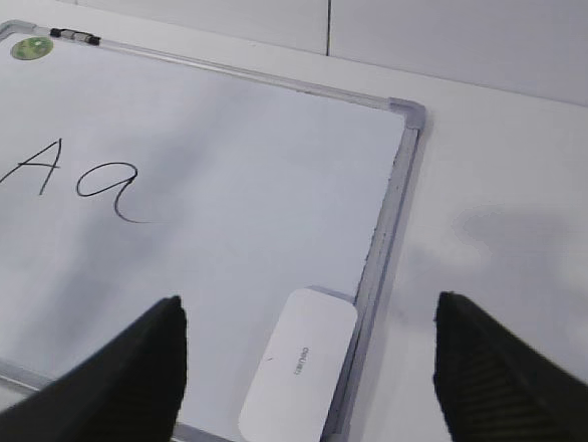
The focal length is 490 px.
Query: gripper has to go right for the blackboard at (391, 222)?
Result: Yep.
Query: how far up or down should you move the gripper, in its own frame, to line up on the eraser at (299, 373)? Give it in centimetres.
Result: 19 cm down.
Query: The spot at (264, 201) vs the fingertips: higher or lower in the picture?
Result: Higher.
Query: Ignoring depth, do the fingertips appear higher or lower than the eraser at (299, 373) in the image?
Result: Higher.
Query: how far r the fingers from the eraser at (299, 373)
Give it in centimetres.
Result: 28 cm.
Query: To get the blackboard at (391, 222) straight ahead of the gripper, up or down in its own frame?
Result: Down.
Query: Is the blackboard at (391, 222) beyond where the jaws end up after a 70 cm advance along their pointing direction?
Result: Nope.
